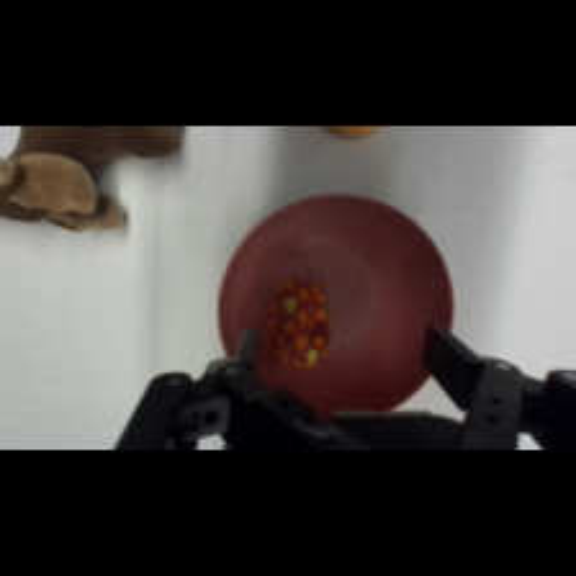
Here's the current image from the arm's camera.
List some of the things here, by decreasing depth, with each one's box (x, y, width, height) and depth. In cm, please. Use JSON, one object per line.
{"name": "red bowl", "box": [219, 195, 234, 222], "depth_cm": 27.9}
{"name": "brown plush toy", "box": [0, 126, 180, 105], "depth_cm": 22.0}

